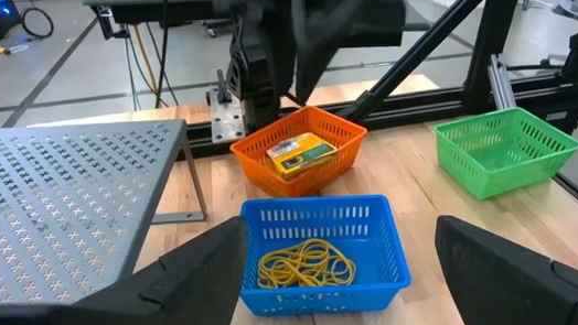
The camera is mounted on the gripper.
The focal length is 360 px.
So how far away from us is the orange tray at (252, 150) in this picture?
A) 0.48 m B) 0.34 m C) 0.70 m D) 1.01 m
A

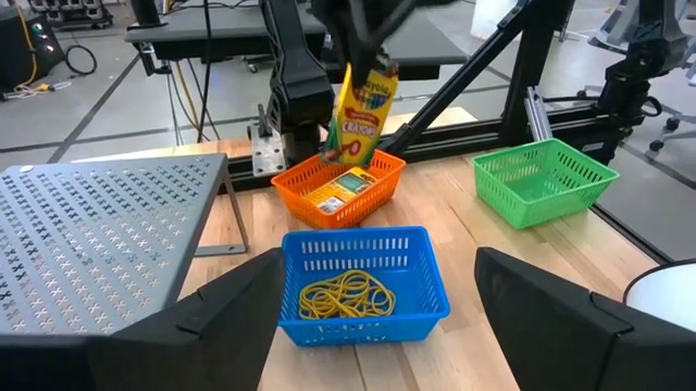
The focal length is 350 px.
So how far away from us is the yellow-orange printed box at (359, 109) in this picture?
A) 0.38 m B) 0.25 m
A

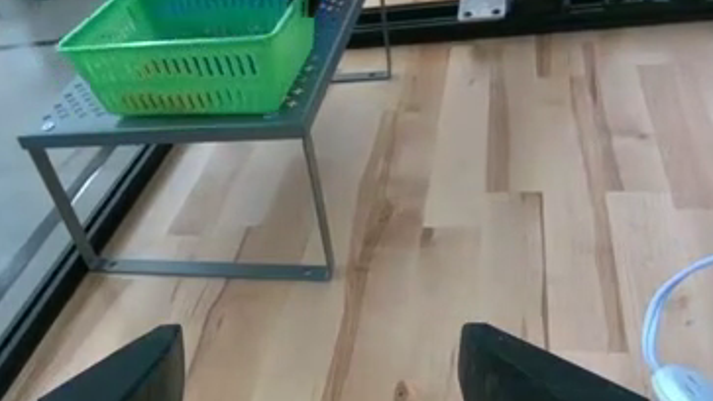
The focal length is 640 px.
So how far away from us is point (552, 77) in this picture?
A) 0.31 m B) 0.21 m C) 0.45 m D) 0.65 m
D

